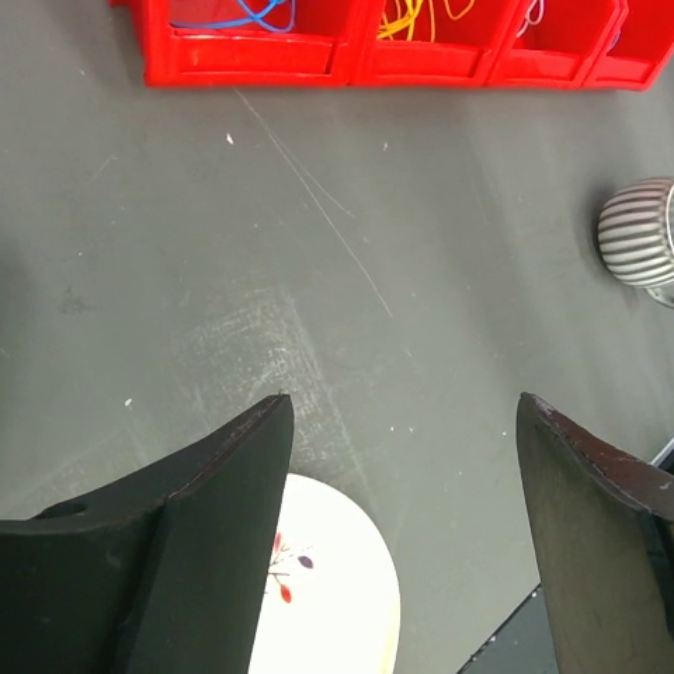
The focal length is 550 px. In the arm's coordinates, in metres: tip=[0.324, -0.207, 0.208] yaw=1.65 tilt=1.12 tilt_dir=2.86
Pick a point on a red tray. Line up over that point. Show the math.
Red tray: at (553, 56)
Going straight down, the gripper lands at: (203, 408)
Error right in the image ~ 0.241 m
Error up in the image ~ 0.274 m
Image right, in the arm's axes = (cos(yaw), sin(yaw)) = (cos(1.65), sin(1.65)) = (-0.079, 0.997)
Image up, in the arm's axes = (-sin(yaw), cos(yaw)) = (-0.997, -0.079)
Move = error right * image right + error up * image up = 0.241 * (-0.079, 0.997) + 0.274 * (-0.997, -0.079) = (-0.292, 0.219) m
Goal = tip + move = (0.324, -0.207) + (-0.292, 0.219) = (0.032, 0.012) m
Length of the move = sqrt((-0.292)**2 + 0.219**2) = 0.365 m
Lined up before the move (within 0.02 m)? 0.365 >= 0.02, so no
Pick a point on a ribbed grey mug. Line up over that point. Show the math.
Ribbed grey mug: at (657, 225)
Going straight down, the gripper lands at: (203, 408)
Error right in the image ~ 0.353 m
Error up in the image ~ 0.155 m
Image right, in the arm's axes = (cos(yaw), sin(yaw)) = (cos(1.65), sin(1.65)) = (-0.079, 0.997)
Image up, in the arm's axes = (-sin(yaw), cos(yaw)) = (-0.997, -0.079)
Move = error right * image right + error up * image up = 0.353 * (-0.079, 0.997) + 0.155 * (-0.997, -0.079) = (-0.182, 0.340) m
Goal = tip + move = (0.324, -0.207) + (-0.182, 0.340) = (0.142, 0.133) m
Length of the move = sqrt((-0.182)**2 + 0.340**2) = 0.386 m
Lined up before the move (within 0.02 m)? 0.386 >= 0.02, so no
